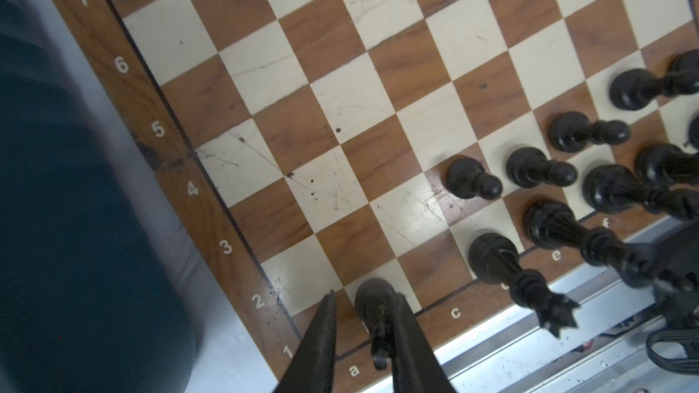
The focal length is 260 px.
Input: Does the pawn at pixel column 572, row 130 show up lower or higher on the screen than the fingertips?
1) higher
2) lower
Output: 1) higher
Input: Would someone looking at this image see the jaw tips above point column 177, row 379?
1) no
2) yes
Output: 2) yes
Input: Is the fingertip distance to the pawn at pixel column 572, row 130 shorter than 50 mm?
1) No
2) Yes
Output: 1) No
